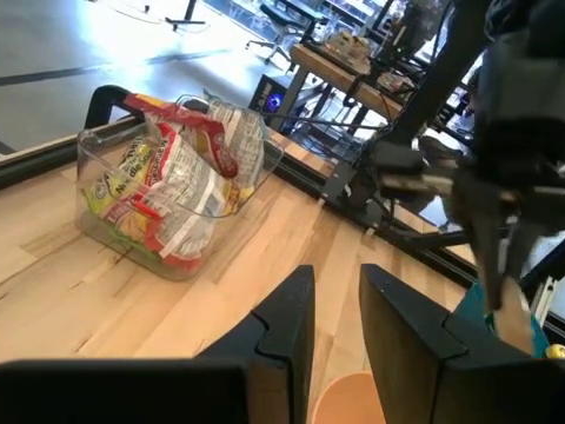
### From the camera, how far is the surface at <132, 68>? Tell me briefly.
Its depth is about 303.1 cm.

### Tell me how far into the scene the surface at <563, 193> sits, measured from the camera. Tell me briefly.
The surface at <563, 193> sits about 21.6 cm away.

### Which is nearest the camera out of the surface at <321, 138> and the surface at <523, 177>? Tell me briefly.
Closer: the surface at <523, 177>

